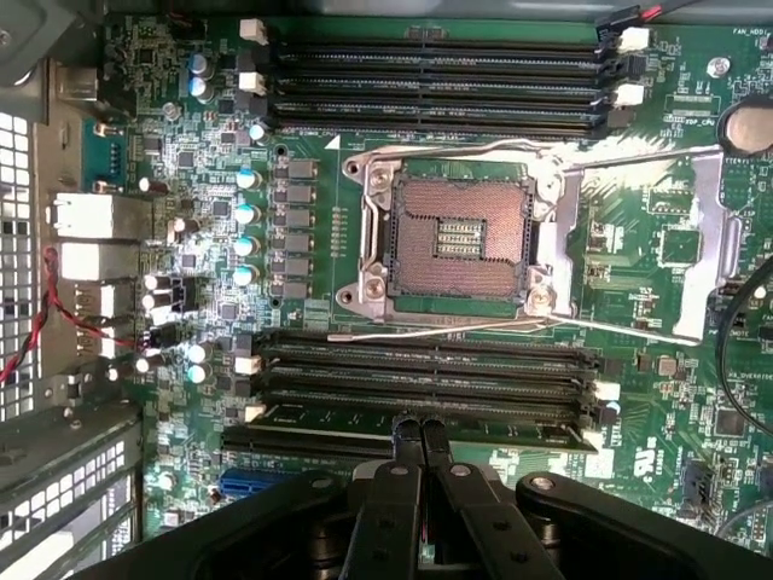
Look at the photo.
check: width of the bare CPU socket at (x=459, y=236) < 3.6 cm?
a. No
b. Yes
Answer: a. No
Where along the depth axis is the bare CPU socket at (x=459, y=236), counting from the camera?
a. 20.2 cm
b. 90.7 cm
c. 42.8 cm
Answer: a. 20.2 cm
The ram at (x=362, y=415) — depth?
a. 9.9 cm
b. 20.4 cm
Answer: b. 20.4 cm
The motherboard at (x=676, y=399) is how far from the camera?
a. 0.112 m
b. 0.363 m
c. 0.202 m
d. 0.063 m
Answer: c. 0.202 m
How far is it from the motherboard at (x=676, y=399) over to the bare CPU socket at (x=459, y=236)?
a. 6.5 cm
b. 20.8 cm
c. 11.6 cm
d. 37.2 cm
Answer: c. 11.6 cm
